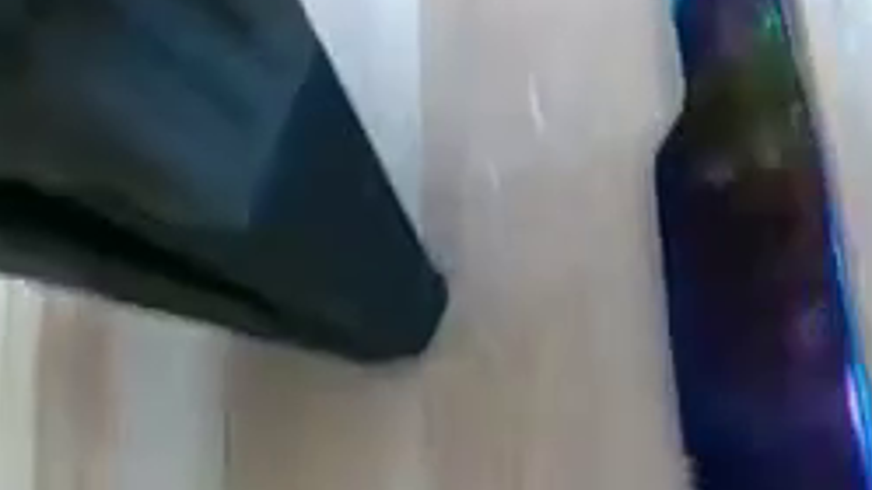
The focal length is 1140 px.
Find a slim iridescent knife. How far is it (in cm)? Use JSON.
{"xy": [775, 390], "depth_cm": 11.4}
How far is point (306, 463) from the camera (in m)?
0.156
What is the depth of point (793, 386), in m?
0.112
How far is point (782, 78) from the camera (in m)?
0.117
